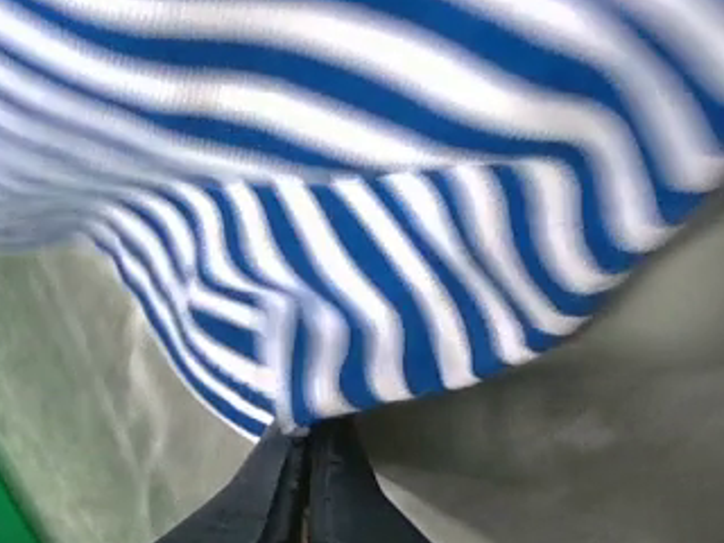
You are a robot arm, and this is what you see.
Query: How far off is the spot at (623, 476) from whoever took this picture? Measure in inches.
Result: 4.3 inches.
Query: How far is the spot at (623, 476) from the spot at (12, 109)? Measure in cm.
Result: 9.0 centimeters.
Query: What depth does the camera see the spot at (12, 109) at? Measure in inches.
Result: 4.5 inches.
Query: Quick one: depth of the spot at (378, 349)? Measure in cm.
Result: 11.5 centimeters.
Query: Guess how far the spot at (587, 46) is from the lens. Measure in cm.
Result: 7.5 centimeters.
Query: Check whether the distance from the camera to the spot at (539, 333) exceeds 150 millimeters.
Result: No.
